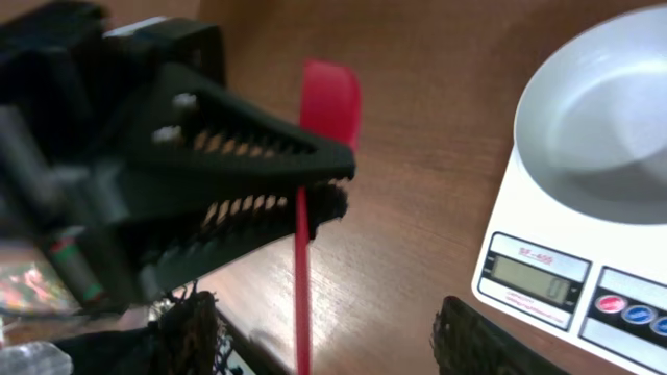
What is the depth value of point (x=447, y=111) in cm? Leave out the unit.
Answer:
34.5
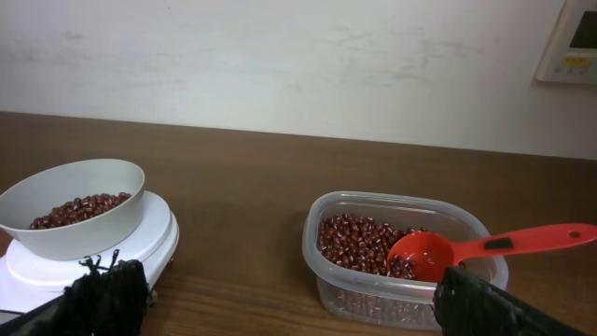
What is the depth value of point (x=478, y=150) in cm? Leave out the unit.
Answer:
59.3
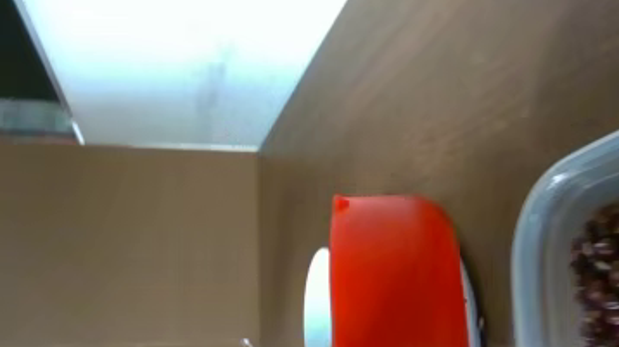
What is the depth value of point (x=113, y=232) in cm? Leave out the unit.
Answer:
116.9
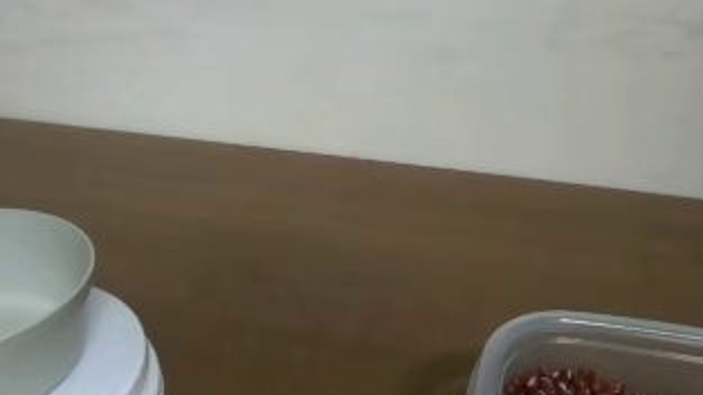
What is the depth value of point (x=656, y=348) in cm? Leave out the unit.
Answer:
29.7
